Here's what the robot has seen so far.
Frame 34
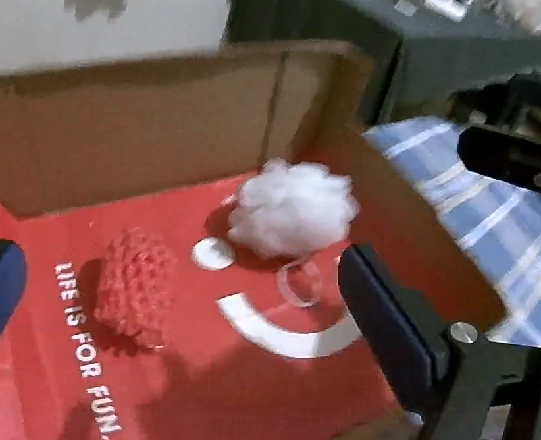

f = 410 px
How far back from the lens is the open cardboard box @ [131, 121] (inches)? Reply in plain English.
The estimated depth of the open cardboard box @ [131, 121] from the camera is 11.1 in.

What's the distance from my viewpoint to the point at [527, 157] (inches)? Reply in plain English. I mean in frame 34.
Relative to the camera, the point at [527, 157] sits at a depth of 4.9 in.

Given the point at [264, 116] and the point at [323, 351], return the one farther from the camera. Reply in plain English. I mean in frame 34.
Out of the point at [264, 116] and the point at [323, 351], the one further from the camera is the point at [264, 116].

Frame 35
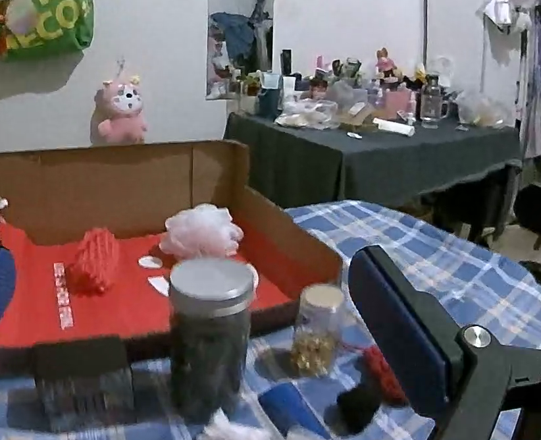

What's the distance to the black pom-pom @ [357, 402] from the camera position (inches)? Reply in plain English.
The black pom-pom @ [357, 402] has a depth from the camera of 11.4 in.

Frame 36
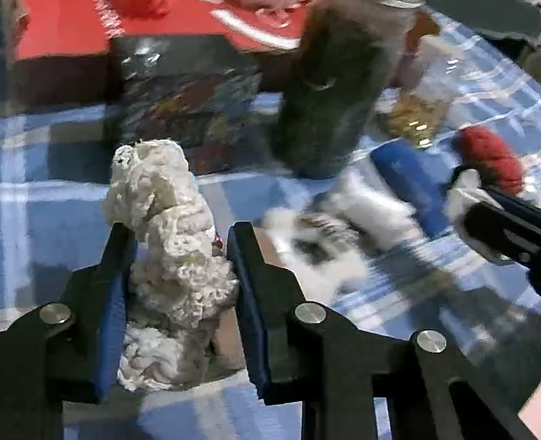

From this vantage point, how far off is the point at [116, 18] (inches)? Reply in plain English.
The point at [116, 18] is at a depth of 11.6 in.

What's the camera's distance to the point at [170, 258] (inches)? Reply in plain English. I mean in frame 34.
Seen from the camera, the point at [170, 258] lies at a depth of 10.2 in.

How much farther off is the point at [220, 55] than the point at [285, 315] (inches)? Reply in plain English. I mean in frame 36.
Relative to the point at [285, 315], the point at [220, 55] is further back by 3.7 in.

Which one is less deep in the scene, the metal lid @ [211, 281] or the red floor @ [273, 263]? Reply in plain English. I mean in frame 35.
Comparing how far the metal lid @ [211, 281] and the red floor @ [273, 263] are from the camera, the nearer is the metal lid.

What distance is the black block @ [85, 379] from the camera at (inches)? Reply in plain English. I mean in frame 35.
The distance from the camera to the black block @ [85, 379] is 9.4 in.

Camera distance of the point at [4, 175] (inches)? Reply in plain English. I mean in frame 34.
The point at [4, 175] has a depth from the camera of 10.1 in.

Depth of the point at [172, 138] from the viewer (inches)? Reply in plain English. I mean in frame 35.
From the lens, the point at [172, 138] is about 57.3 in away.

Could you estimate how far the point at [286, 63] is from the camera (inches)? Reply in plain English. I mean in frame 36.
Relative to the camera, the point at [286, 63] sits at a depth of 10.2 in.

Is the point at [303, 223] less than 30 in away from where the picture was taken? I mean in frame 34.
Yes.

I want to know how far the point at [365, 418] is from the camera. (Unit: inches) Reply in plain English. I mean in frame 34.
The point at [365, 418] appears at a camera distance of 10.2 in.

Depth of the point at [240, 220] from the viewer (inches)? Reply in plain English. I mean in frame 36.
Judging by eye, the point at [240, 220] is 8.1 in from the camera.

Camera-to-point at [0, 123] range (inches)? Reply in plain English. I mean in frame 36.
The picture puts the point at [0, 123] at a depth of 7.5 in.

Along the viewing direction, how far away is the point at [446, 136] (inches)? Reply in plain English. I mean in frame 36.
Measured from the camera, the point at [446, 136] is 12.8 in away.

